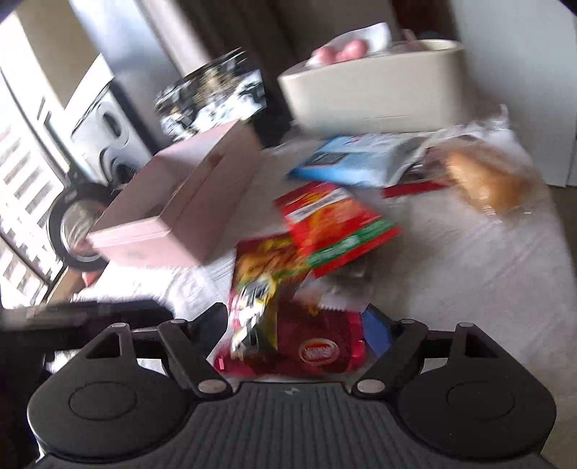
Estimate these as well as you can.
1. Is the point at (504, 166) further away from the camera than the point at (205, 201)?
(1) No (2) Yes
(1)
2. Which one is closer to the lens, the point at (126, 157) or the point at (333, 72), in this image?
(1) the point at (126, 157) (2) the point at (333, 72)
(2)
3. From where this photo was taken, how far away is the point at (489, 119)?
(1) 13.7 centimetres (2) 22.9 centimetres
(2)
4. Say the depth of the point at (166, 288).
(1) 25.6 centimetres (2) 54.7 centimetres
(1)
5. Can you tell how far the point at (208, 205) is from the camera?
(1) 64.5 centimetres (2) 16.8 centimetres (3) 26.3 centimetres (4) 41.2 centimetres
(3)
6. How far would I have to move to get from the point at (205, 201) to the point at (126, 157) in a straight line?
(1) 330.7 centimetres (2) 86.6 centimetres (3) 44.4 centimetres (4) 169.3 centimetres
(2)
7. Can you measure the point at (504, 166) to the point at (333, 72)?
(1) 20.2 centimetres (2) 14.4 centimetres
(1)
